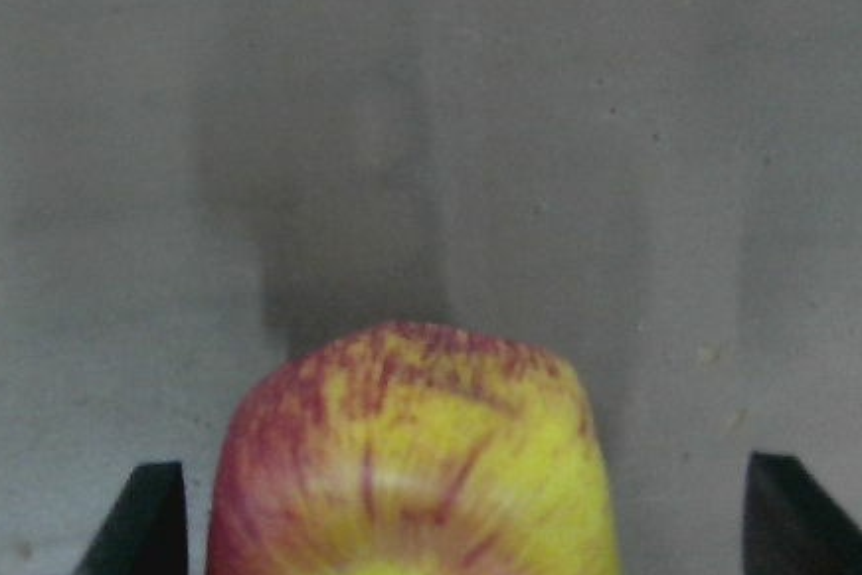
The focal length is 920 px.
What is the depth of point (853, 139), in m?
0.17
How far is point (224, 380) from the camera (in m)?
0.17
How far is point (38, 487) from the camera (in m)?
0.17
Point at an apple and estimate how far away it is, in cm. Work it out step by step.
Pixel: (412, 475)
Edge pixels: (218, 473), (605, 473)
Span in the image = 605 - 218 = 387 px
Actual span ≈ 5.1 cm
Depth = focal length × actual span / span in the image = 920 × 5.1 / 387 = 12.1 cm
